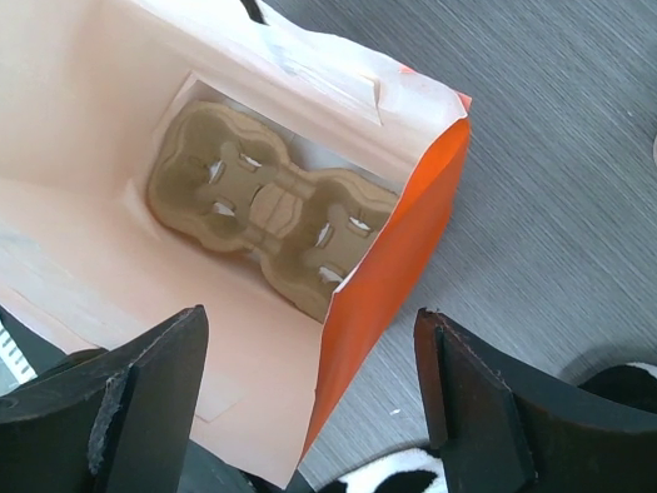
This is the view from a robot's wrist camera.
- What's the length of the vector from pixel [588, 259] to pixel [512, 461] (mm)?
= 324
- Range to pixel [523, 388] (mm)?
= 85
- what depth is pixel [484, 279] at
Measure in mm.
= 374
